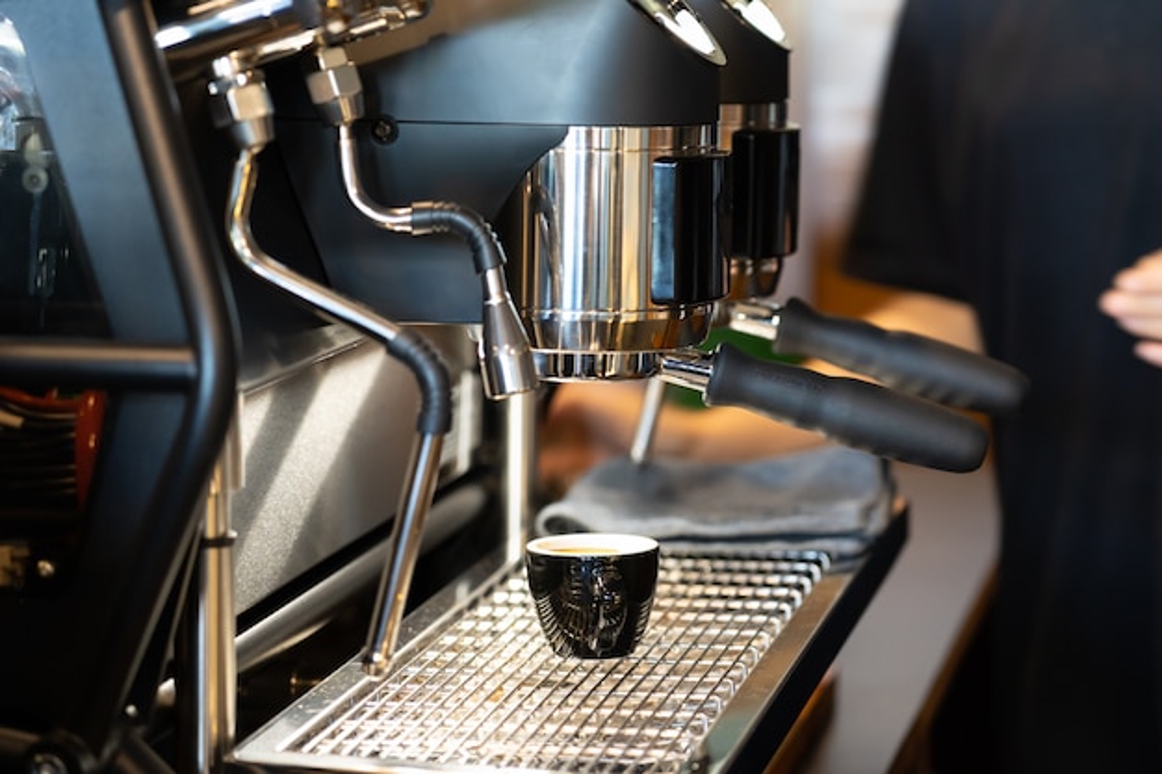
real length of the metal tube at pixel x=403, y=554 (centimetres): 10.5
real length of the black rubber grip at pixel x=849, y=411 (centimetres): 13.1
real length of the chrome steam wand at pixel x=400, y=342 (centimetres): 26.2
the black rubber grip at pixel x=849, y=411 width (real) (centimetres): 2.8
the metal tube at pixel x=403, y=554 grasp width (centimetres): 1.1
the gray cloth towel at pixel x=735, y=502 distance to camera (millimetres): 1756
